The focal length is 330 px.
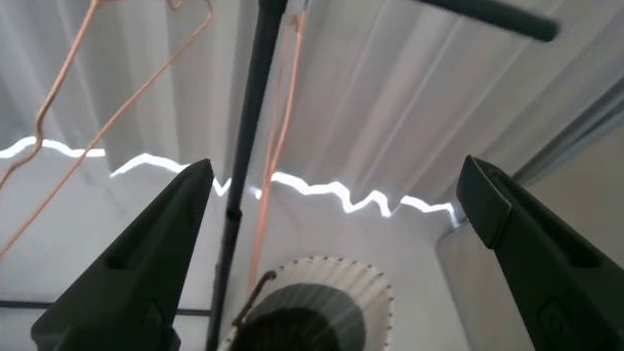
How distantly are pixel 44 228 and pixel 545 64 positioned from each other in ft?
5.698

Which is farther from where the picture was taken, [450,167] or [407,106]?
[450,167]

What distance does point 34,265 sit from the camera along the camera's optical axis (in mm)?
1027

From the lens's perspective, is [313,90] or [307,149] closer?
[313,90]

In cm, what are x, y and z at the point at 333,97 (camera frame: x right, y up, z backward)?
(7.2, 26.2, -111.0)

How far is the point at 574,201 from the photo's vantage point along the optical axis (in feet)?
3.318

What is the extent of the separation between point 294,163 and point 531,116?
0.922 metres

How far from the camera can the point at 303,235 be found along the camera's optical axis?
4.478 ft

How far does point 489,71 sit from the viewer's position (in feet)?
3.437

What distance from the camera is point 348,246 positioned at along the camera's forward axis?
4.571 ft

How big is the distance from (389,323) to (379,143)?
0.712m

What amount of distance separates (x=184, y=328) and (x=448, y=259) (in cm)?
108.3

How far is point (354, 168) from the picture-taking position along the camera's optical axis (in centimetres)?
141.6

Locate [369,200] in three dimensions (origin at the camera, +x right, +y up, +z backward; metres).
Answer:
(0.269, -0.115, -1.556)

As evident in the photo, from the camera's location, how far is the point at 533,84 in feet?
3.625

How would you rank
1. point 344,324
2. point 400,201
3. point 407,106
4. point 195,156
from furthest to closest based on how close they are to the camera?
point 400,201 → point 195,156 → point 407,106 → point 344,324

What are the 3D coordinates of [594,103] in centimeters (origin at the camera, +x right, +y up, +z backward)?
(97.2, 24.6, -112.3)

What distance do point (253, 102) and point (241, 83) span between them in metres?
0.754

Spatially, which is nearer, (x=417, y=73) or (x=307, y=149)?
(x=417, y=73)

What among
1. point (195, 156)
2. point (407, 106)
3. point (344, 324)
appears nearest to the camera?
point (344, 324)

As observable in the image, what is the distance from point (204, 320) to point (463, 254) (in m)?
1.039

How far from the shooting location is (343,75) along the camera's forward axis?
41.15 inches

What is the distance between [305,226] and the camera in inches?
54.87
